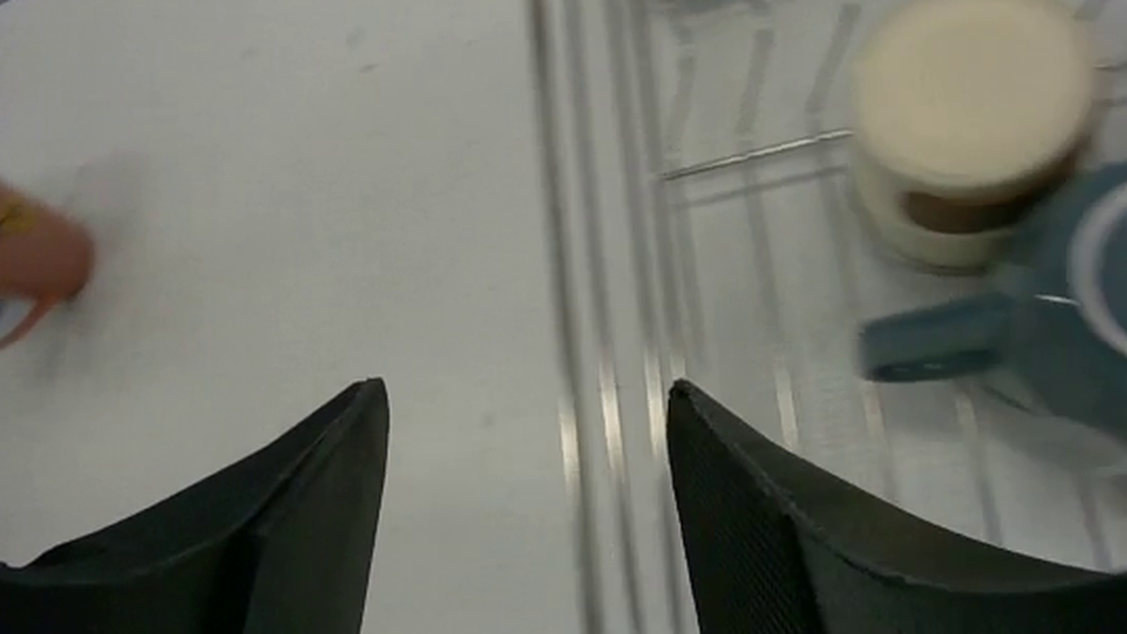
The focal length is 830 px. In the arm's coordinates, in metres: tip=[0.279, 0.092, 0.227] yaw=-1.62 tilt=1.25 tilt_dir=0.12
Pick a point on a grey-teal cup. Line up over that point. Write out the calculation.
Grey-teal cup: at (1100, 306)
Where the gripper would land: (771, 488)
Offset right in the image ~ 0.102 m
Offset up in the image ~ 0.023 m
Image right, in the arm's axes = (cos(yaw), sin(yaw)) = (cos(-1.62), sin(-1.62)) = (-0.049, -0.999)
Image up, in the arm's axes = (-sin(yaw), cos(yaw)) = (0.999, -0.049)
Move = offset right * image right + offset up * image up = 0.102 * (-0.049, -0.999) + 0.023 * (0.999, -0.049) = (0.018, -0.103) m
New position = tip + move = (0.279, 0.092) + (0.018, -0.103) = (0.297, -0.011) m
Length of the move = sqrt(0.018**2 + (-0.103)**2) = 0.105 m
Lined up already (within 0.02 m)? 0.105 >= 0.02, so no
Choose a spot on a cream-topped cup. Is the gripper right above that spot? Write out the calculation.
Cream-topped cup: at (973, 109)
Where the gripper would land: (771, 488)
Offset right in the image ~ 0.087 m
Offset up in the image ~ 0.088 m
Image right, in the arm's axes = (cos(yaw), sin(yaw)) = (cos(-1.62), sin(-1.62)) = (-0.049, -0.999)
Image up, in the arm's axes = (-sin(yaw), cos(yaw)) = (0.999, -0.049)
Move = offset right * image right + offset up * image up = 0.087 * (-0.049, -0.999) + 0.088 * (0.999, -0.049) = (0.084, -0.091) m
New position = tip + move = (0.279, 0.092) + (0.084, -0.091) = (0.363, 0.001) m
Length of the move = sqrt(0.084**2 + (-0.091)**2) = 0.124 m
Lined up (within 0.02 m)? 0.124 >= 0.02, so no
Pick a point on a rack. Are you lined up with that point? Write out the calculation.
Rack: at (577, 465)
Where the gripper would land: (771, 488)
Offset right in the image ~ -0.085 m
Offset up in the image ~ 0.015 m
Image right, in the arm's axes = (cos(yaw), sin(yaw)) = (cos(-1.62), sin(-1.62)) = (-0.049, -0.999)
Image up, in the arm's axes = (-sin(yaw), cos(yaw)) = (0.999, -0.049)
Move = offset right * image right + offset up * image up = -0.085 * (-0.049, -0.999) + 0.015 * (0.999, -0.049) = (0.019, 0.084) m
New position = tip + move = (0.279, 0.092) + (0.019, 0.084) = (0.298, 0.176) m
Length of the move = sqrt(0.019**2 + 0.084**2) = 0.086 m
Lined up (within 0.02 m)? 0.086 >= 0.02, so no
